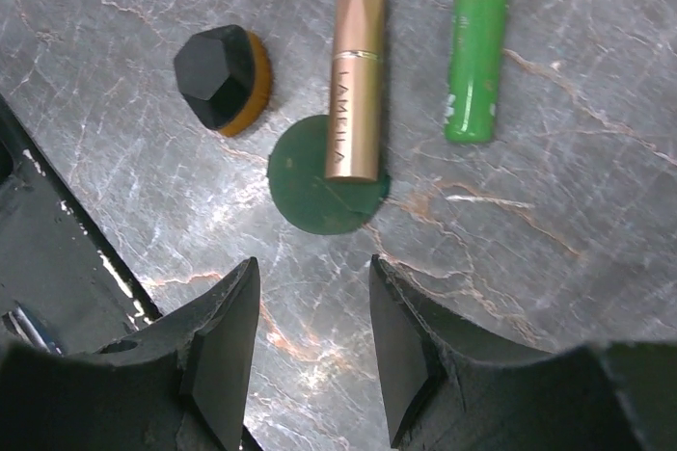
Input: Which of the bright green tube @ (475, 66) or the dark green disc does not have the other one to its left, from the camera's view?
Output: The dark green disc.
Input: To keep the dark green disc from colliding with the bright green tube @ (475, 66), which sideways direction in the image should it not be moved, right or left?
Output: Right.
